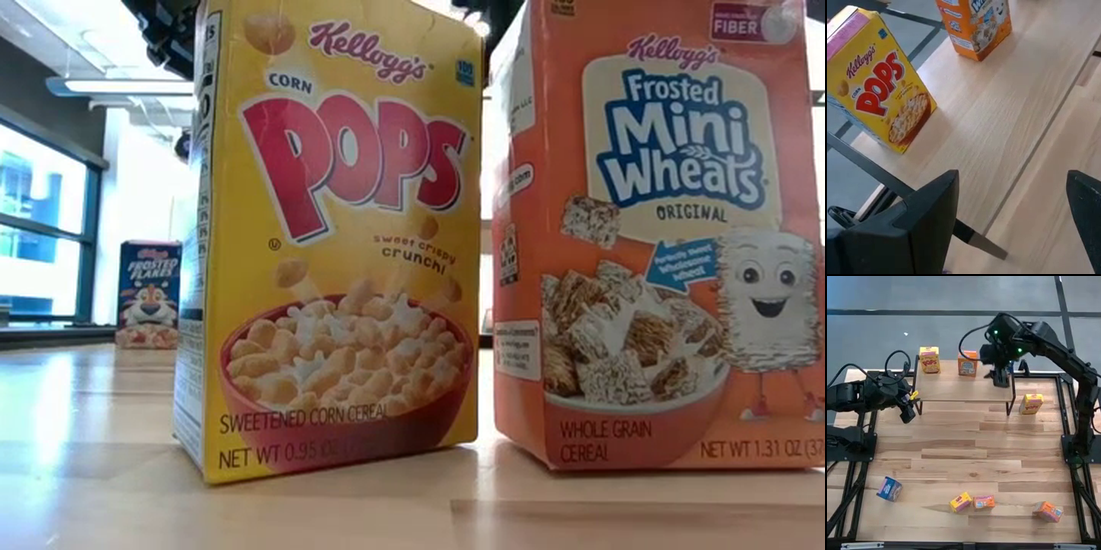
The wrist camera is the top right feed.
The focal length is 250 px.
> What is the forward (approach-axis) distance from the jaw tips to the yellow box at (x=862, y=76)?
4.4 in
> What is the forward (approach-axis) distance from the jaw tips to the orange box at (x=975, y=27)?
8.2 in
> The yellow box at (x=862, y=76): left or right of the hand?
Left
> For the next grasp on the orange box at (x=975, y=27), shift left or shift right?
Left
